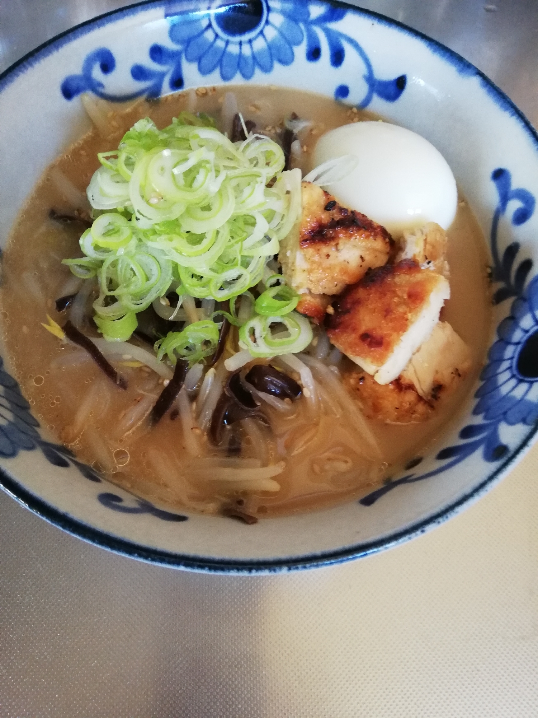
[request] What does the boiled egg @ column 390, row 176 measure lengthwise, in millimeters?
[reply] 56 millimeters
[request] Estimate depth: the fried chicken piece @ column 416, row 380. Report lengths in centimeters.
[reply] 25.2 centimeters
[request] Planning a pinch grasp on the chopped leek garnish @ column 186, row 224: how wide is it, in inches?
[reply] 3.3 inches
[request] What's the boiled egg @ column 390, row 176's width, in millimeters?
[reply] 35 millimeters
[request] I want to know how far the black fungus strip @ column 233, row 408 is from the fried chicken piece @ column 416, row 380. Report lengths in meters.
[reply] 0.062 meters
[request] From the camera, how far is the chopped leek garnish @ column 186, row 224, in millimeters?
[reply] 239 millimeters
